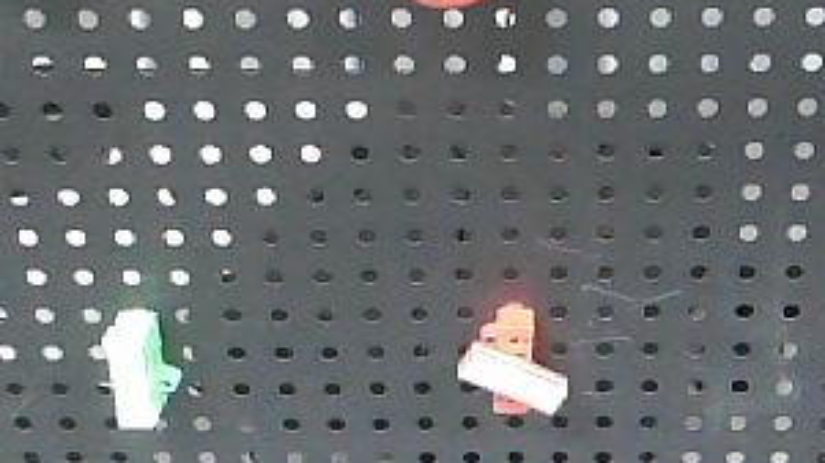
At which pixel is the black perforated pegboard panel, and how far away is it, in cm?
(801, 69), 41.8 cm
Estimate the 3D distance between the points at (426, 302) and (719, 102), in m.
0.121
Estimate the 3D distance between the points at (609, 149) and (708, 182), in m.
0.034
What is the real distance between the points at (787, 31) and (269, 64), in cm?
15.9
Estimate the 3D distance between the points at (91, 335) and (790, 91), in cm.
25.1
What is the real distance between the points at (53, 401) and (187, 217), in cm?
9.9
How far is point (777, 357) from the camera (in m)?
0.467
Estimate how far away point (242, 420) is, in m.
0.478
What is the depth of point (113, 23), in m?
0.411
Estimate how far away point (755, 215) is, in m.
0.441
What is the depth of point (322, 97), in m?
0.421
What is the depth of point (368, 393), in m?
0.474
